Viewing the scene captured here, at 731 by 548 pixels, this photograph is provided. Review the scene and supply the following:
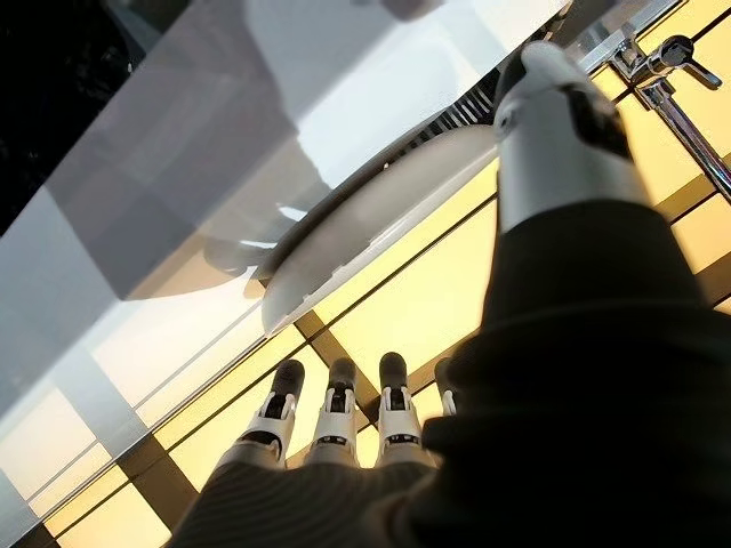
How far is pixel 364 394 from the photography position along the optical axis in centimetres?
77.6

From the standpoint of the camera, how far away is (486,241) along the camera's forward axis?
671 millimetres

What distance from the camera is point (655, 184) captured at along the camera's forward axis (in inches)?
23.69

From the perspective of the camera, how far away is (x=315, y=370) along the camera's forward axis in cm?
76.6

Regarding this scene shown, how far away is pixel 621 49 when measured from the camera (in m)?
0.571

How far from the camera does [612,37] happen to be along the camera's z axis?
526 millimetres

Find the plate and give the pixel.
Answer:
[377,218]

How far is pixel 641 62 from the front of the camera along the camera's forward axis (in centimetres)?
56.2
